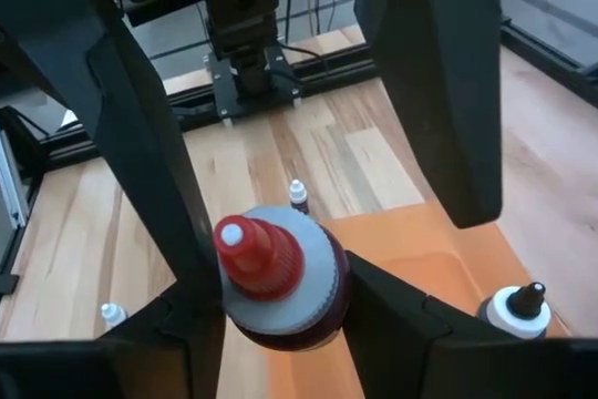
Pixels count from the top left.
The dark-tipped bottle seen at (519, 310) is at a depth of 7.7 in.
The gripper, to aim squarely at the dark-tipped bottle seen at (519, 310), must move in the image down.
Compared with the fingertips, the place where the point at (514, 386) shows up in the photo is lower.
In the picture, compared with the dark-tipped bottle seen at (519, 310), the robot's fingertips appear higher.
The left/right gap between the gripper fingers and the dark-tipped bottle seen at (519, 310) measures 5.5 in to the right.
